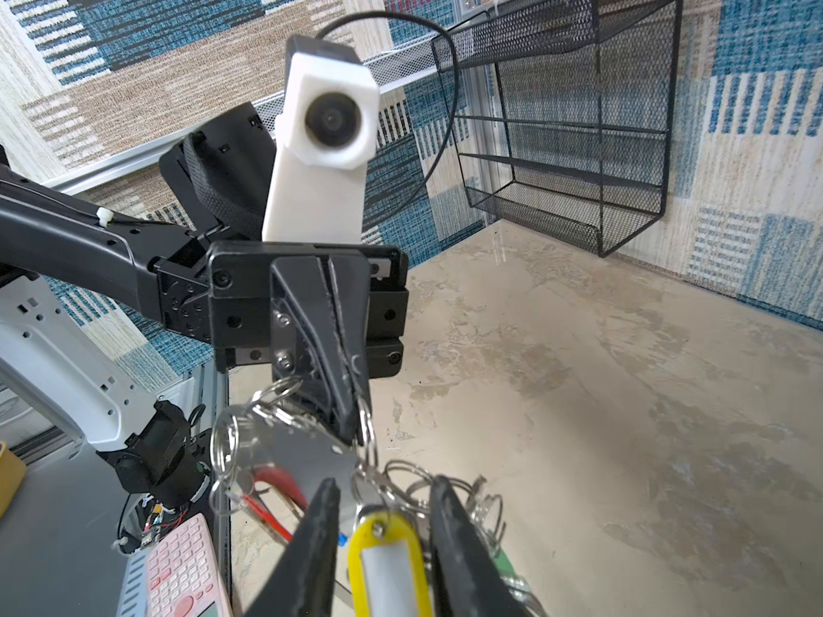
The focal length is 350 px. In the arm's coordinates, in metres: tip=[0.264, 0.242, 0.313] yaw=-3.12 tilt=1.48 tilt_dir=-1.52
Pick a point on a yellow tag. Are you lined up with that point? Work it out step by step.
Yellow tag: at (389, 585)
Where the gripper would land if lowered vertically: (385, 508)
Gap right in the image ≈ -0.001 m
Gap up in the image ≈ -0.014 m
Image right, in the arm's axes = (cos(yaw), sin(yaw)) = (cos(-3.12), sin(-3.12)) = (-1.000, -0.022)
Image up, in the arm's axes = (-sin(yaw), cos(yaw)) = (0.022, -1.000)
Move = gap right × image right + gap up × image up = -0.001 × (-1.000, -0.022) + (-0.014) × (0.022, -1.000) = (0.001, 0.014) m
Target = tip + move = (0.264, 0.242) + (0.001, 0.014) = (0.265, 0.256) m
Length of the move = √(0.001² + 0.014²) = 0.014 m
Lined up (within 0.02 m)? 0.014 < 0.02, so yes
